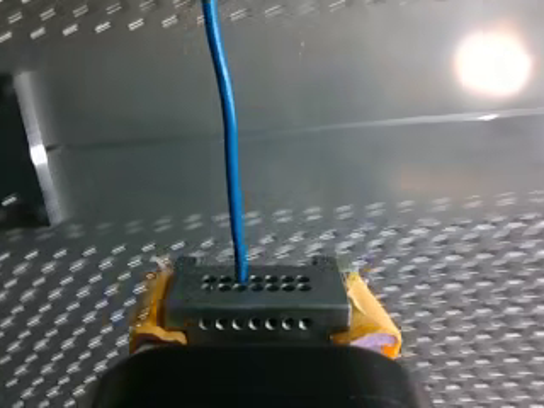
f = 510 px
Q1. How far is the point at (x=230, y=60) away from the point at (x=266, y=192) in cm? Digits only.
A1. 8.4

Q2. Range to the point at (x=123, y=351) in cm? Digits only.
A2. 36.2

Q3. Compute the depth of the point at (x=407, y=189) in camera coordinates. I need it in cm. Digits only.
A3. 32.9

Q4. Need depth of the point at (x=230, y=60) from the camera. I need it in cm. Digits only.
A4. 30.6

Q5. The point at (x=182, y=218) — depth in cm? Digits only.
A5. 33.4

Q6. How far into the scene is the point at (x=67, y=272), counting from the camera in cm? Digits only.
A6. 34.4

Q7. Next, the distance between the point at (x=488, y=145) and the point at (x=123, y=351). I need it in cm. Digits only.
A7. 28.1

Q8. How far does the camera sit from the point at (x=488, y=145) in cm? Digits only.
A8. 32.2

